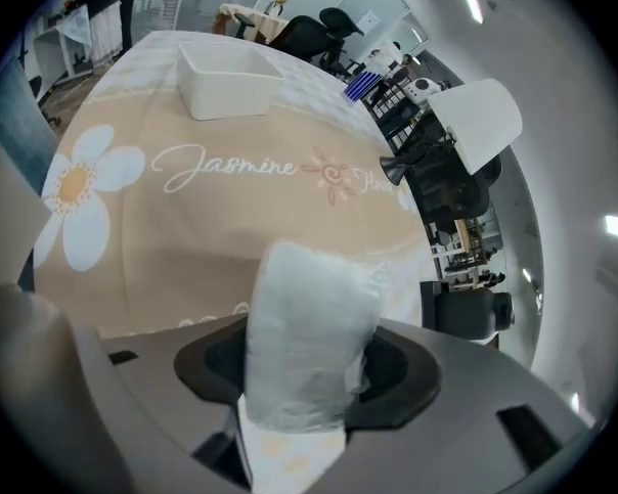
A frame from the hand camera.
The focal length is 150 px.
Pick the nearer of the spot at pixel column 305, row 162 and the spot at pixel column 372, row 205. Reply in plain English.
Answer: That would be the spot at pixel column 305, row 162.
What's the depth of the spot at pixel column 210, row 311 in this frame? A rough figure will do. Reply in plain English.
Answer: I'd say 11 cm.
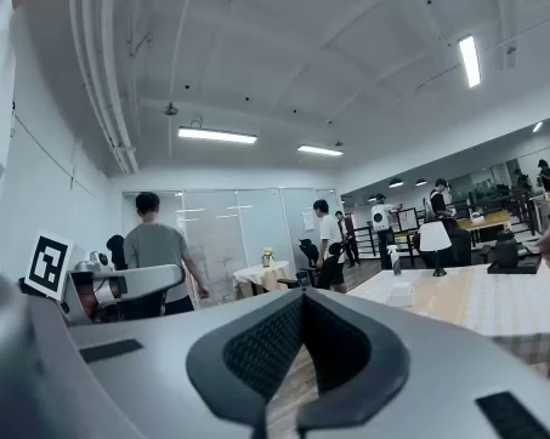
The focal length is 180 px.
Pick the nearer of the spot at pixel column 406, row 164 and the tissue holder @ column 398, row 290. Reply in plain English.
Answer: That would be the tissue holder @ column 398, row 290.
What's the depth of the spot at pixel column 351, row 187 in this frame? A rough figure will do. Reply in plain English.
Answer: I'd say 500 cm.
